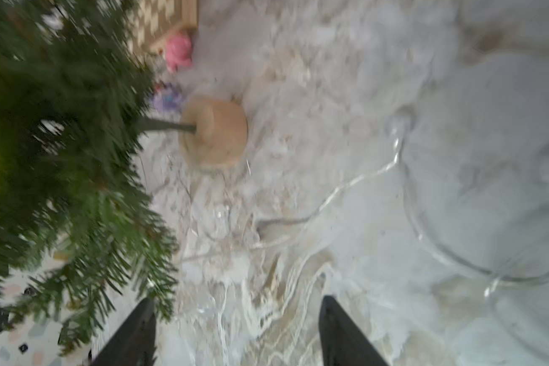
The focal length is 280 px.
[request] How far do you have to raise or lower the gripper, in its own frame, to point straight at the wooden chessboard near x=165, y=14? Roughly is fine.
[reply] Up 7 centimetres
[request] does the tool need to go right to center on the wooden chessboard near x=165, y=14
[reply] Nope
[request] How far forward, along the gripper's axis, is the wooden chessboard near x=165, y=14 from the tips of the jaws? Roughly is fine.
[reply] About 40 centimetres
